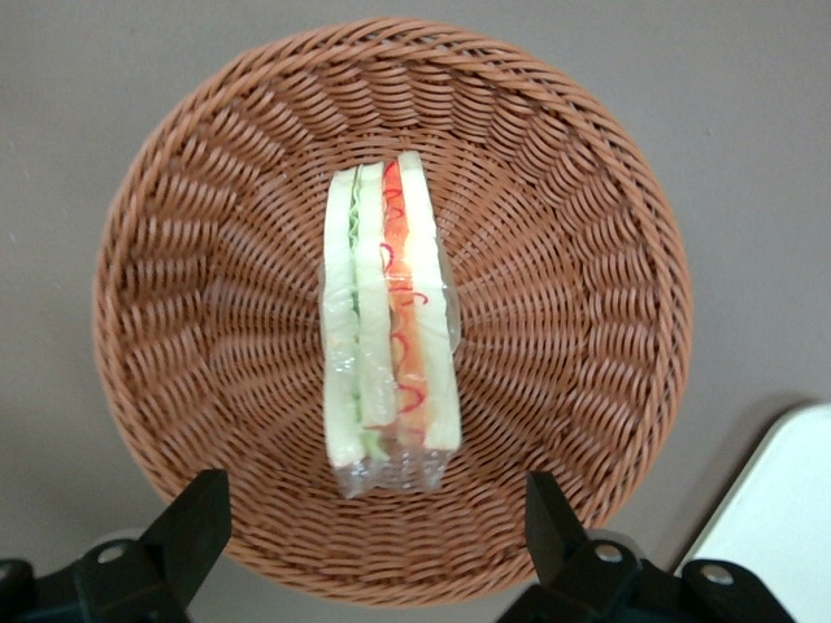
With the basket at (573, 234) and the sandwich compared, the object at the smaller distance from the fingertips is the sandwich.
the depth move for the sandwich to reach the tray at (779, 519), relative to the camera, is farther
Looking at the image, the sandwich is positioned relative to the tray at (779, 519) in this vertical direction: up.
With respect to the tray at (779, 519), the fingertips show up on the left side of the frame.
